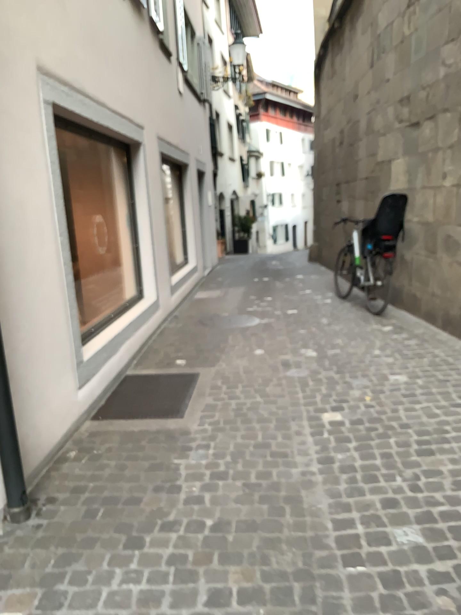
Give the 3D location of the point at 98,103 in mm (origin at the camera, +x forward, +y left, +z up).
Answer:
(4215, 1083, 1648)

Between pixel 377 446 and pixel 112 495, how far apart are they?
1435mm

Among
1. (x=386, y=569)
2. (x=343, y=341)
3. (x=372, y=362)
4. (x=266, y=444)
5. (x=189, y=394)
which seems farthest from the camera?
(x=343, y=341)

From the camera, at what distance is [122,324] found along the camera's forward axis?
4.79 metres

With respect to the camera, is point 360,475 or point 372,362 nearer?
point 360,475

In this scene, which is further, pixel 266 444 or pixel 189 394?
pixel 189 394

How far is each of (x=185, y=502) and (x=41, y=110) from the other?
2.32 metres

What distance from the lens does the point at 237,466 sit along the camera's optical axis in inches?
110

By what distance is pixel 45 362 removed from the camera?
9.55 feet

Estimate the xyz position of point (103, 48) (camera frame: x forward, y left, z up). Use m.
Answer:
(4.37, 1.08, 2.17)

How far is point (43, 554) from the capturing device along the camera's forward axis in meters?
2.16

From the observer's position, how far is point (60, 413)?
10.1 ft

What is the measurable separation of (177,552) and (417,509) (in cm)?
107

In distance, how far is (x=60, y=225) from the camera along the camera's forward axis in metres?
3.27

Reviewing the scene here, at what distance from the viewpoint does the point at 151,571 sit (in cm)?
203

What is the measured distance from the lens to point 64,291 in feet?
10.7

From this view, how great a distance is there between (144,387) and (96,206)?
1.59m

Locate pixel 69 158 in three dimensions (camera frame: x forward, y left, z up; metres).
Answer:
(3.84, 1.20, 1.09)

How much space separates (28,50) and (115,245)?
7.08ft

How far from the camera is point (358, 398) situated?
3.54m

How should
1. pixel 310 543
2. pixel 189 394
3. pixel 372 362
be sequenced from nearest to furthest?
pixel 310 543, pixel 189 394, pixel 372 362

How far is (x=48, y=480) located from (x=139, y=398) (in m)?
1.17

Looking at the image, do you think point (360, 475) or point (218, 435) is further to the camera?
point (218, 435)
